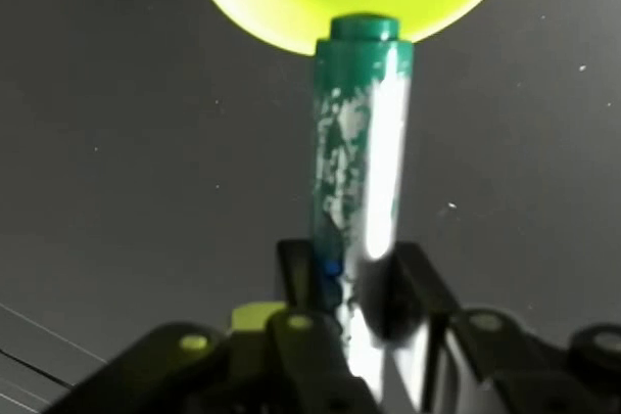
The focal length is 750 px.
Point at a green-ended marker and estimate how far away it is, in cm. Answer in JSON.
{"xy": [363, 55], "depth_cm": 14.4}
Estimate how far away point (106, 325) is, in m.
0.47
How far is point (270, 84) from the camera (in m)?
0.34
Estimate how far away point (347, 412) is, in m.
0.10
